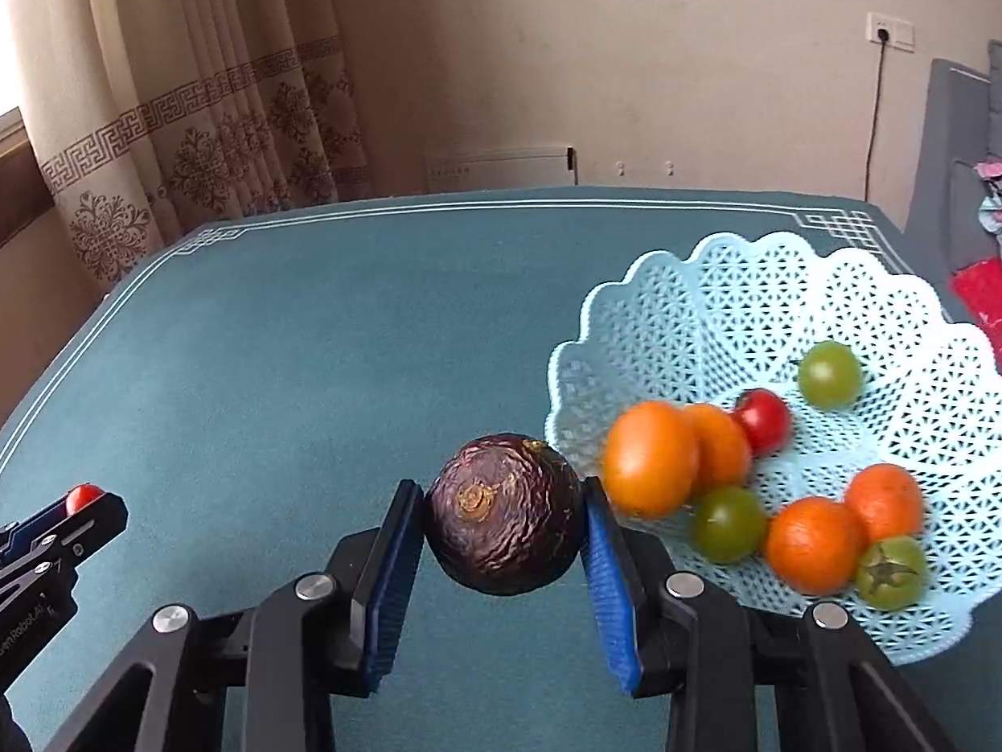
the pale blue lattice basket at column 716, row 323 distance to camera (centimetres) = 24.0
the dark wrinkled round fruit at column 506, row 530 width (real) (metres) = 0.034
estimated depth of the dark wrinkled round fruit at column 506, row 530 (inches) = 4.0
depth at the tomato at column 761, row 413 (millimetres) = 188
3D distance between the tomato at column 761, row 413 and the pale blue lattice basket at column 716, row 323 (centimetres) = 6.8
